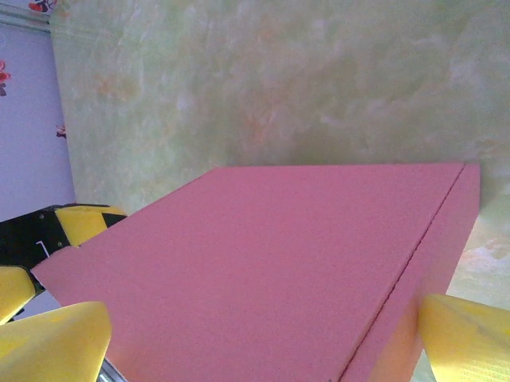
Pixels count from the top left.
What depth would a depth sensor at the camera report for the pink box located at (260, 274)?
11.2 cm
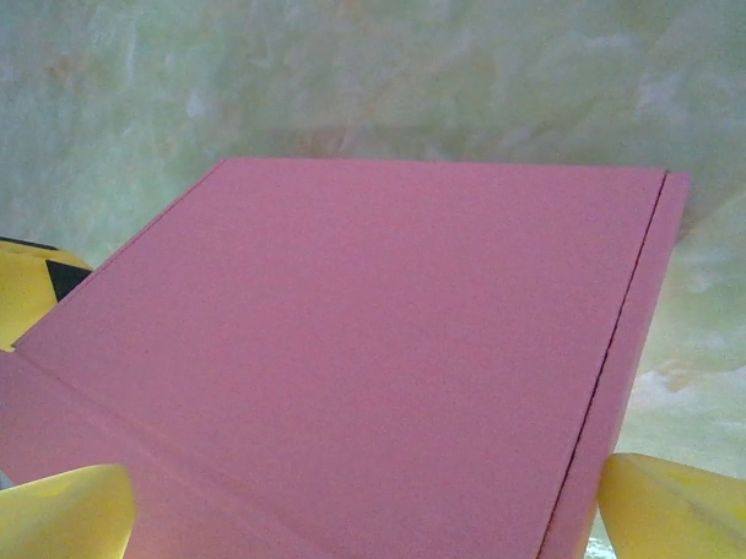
What depth would a depth sensor at the camera report for the pink box located at (355, 370)?
11.8 cm
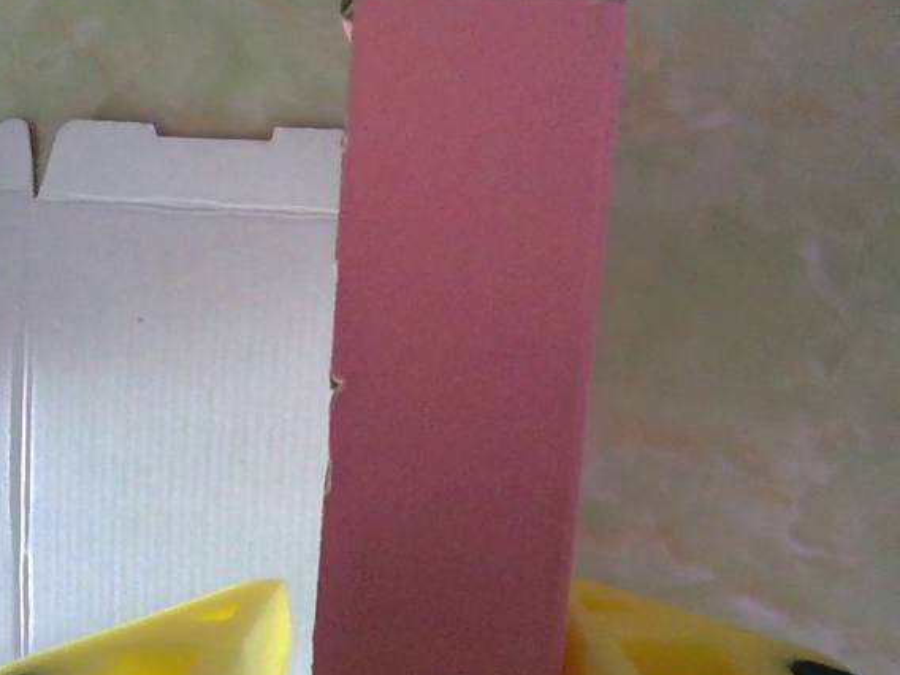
What depth would a depth sensor at the camera report for the paper box located at (148, 298)?
20.6 cm
